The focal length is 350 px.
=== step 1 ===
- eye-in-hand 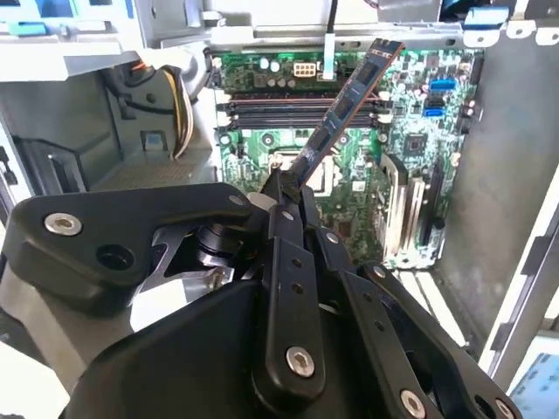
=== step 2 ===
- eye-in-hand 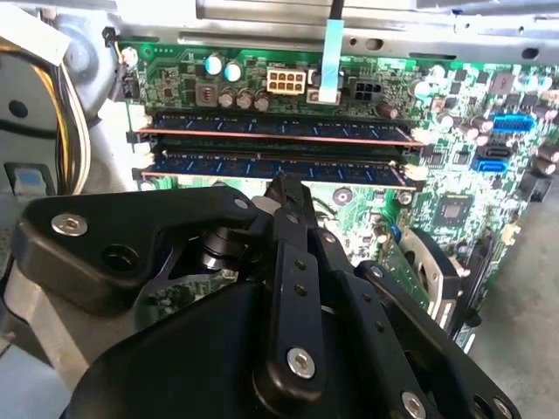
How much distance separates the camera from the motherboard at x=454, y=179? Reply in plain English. The z-distance from the camera to the motherboard at x=454, y=179 is 209 mm.
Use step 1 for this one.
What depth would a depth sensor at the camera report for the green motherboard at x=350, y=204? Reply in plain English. The range from the camera to the green motherboard at x=350, y=204 is 380 mm.
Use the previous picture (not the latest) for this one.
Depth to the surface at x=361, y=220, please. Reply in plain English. The image puts the surface at x=361, y=220 at a depth of 389 mm.
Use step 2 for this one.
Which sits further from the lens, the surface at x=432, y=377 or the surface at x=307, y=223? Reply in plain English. For the surface at x=307, y=223 versus the surface at x=432, y=377, the deeper object is the surface at x=307, y=223.
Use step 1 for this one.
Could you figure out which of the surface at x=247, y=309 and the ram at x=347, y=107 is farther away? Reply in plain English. Comparing the surface at x=247, y=309 with the ram at x=347, y=107, the object at greater depth is the ram at x=347, y=107.
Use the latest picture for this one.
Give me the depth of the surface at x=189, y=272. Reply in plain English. Seen from the camera, the surface at x=189, y=272 lies at a depth of 101 mm.
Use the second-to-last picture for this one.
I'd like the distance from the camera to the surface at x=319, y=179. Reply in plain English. The z-distance from the camera to the surface at x=319, y=179 is 361 mm.
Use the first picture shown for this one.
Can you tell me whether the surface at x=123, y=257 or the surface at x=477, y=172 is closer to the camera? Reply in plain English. Out of the surface at x=123, y=257 and the surface at x=477, y=172, closest to the camera is the surface at x=123, y=257.
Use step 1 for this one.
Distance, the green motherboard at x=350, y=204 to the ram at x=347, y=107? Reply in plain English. The Euclidean distance from the green motherboard at x=350, y=204 to the ram at x=347, y=107 measures 243 mm.
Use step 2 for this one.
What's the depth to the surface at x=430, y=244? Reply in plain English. The distance between the camera and the surface at x=430, y=244 comes out to 182 mm.
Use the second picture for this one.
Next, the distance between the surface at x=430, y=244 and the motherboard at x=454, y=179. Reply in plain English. The segment joining the surface at x=430, y=244 and the motherboard at x=454, y=179 has a length of 53 mm.
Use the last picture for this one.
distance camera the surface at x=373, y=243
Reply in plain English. Measured from the camera, the surface at x=373, y=243 is 231 mm away.
